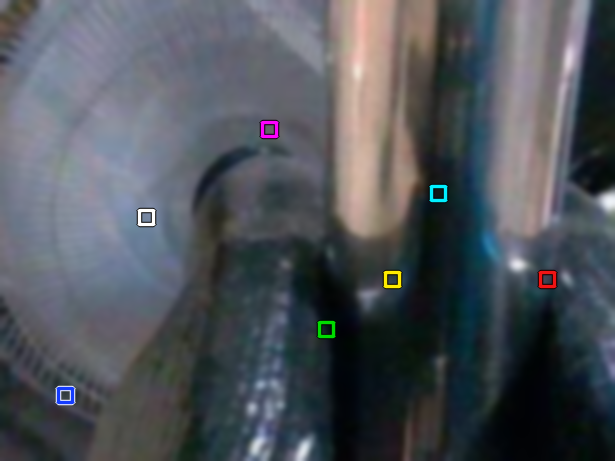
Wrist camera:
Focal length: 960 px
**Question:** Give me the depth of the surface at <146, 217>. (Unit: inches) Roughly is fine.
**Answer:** 30 inches or so.

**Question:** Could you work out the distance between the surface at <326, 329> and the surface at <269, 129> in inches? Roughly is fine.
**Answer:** Roughly 28 inches.

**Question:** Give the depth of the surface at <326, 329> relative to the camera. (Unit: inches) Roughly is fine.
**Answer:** Close to 3 inches.

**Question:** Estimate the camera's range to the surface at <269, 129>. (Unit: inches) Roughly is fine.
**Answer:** Estimated at 30 inches.

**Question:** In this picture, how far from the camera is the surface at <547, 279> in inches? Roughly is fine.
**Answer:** Maybe 3 inches.

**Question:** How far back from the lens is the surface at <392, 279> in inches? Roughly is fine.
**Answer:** Around 3 inches.

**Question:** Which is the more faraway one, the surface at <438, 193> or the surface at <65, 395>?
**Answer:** Probably the surface at <65, 395>.

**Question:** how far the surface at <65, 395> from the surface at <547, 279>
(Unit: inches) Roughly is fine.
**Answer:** Roughly 31 inches in a straight line.

